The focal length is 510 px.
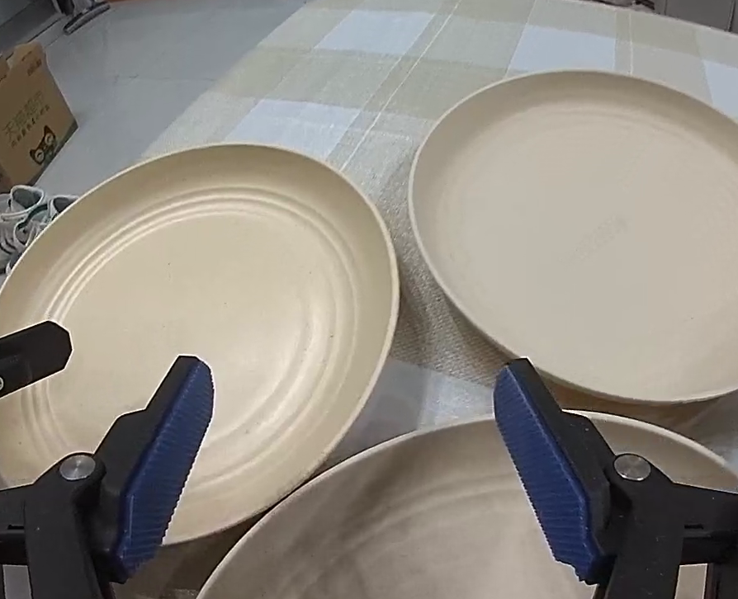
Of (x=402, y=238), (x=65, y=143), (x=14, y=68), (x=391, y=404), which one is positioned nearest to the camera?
(x=391, y=404)

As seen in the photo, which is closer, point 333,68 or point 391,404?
point 391,404

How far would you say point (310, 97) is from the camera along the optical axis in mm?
321

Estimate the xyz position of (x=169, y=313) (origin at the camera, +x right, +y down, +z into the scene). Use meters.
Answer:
(-0.093, 0.008, 0.224)

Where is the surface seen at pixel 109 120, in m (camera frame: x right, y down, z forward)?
(-0.794, -0.527, 1.329)

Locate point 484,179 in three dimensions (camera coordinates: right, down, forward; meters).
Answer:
(0.057, -0.058, 0.241)

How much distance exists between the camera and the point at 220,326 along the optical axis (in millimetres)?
216

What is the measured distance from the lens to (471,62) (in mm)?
323

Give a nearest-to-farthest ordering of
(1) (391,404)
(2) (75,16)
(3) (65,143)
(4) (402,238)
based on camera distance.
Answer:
(1) (391,404), (4) (402,238), (3) (65,143), (2) (75,16)

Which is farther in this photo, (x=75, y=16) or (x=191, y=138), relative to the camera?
(x=75, y=16)

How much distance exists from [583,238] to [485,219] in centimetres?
4.7

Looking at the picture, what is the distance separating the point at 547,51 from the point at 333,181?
21.7 centimetres

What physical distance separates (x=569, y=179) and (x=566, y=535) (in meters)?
0.204

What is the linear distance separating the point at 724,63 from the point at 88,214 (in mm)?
460

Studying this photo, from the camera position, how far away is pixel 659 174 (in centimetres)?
23.4

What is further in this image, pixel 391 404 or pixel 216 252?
pixel 216 252

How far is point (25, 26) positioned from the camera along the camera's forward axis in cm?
208.4

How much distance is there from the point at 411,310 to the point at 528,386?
114mm

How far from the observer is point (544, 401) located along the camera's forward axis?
0.315 feet

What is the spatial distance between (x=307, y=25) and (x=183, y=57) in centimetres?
136.5

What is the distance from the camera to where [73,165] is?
121.2 cm

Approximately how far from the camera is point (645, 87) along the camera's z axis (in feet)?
0.812

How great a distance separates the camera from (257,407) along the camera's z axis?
0.190 meters
